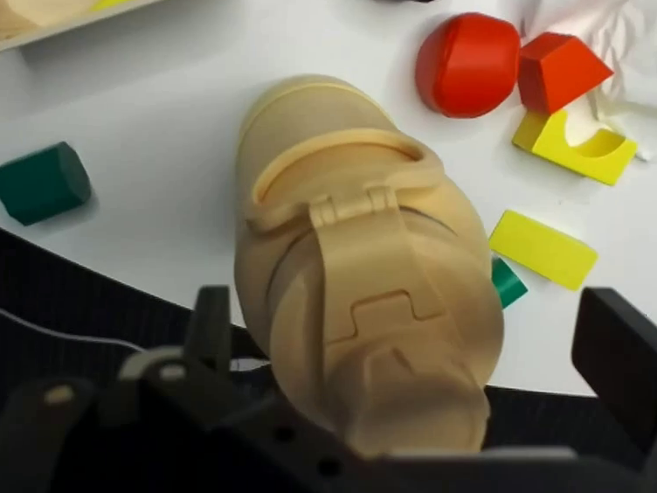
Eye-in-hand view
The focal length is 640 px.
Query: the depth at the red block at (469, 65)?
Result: 35.3 centimeters.
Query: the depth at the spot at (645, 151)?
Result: 42.7 centimeters.
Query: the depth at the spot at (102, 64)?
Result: 36.9 centimeters.
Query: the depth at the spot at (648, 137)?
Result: 42.4 centimeters.
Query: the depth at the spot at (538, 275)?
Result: 46.0 centimeters.
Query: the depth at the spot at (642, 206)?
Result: 44.9 centimeters.
